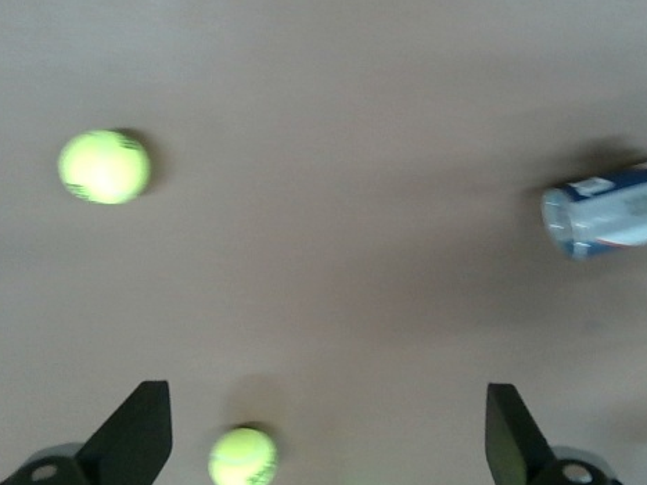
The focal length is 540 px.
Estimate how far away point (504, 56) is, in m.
0.518
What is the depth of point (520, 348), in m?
0.618
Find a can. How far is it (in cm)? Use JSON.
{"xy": [636, 205], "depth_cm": 50.4}
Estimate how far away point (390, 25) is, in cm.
50.2
